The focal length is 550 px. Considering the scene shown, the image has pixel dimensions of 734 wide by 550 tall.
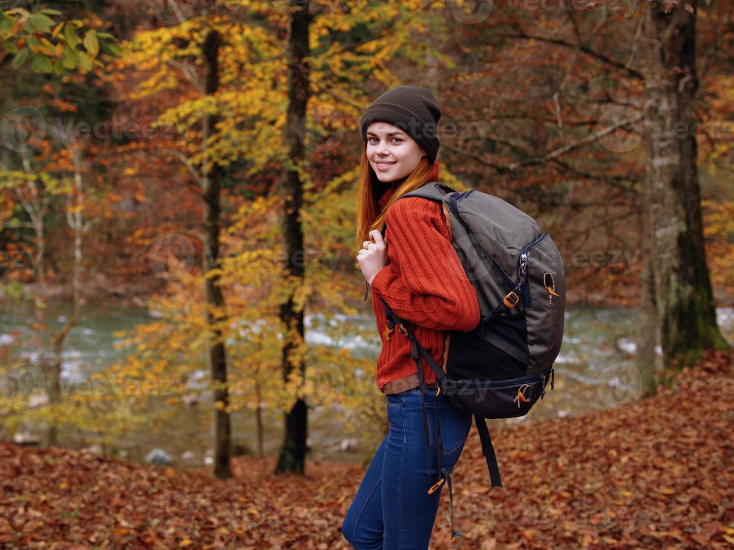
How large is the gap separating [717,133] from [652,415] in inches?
279

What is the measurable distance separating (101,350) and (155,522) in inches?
632

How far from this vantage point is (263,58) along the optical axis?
9.88 metres

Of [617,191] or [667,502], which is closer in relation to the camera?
[667,502]

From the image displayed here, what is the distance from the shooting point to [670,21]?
24.6 feet

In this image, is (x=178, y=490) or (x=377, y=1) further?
(x=377, y=1)

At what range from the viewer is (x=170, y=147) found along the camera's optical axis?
16.6m

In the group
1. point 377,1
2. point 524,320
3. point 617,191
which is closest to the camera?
point 524,320

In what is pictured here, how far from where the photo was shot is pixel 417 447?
6.34 ft

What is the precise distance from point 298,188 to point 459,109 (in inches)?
124

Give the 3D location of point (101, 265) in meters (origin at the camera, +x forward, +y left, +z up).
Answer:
(21.68, 10.44, 0.37)

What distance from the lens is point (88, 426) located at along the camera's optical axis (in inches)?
531

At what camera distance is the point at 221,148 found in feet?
32.1

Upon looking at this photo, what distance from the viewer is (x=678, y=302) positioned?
24.8 ft

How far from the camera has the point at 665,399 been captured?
273 inches

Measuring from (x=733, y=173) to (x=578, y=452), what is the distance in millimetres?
13435

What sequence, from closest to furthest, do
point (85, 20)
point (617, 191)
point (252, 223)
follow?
1. point (85, 20)
2. point (617, 191)
3. point (252, 223)

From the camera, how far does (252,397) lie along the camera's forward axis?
11250 mm

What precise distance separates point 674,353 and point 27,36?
7989 millimetres

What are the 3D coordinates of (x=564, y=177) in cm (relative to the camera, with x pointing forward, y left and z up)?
(1029, -364, 180)

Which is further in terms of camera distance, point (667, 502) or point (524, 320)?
point (667, 502)

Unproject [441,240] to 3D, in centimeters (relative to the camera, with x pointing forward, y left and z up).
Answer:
(183, -25, 11)

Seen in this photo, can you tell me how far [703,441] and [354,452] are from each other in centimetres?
1076
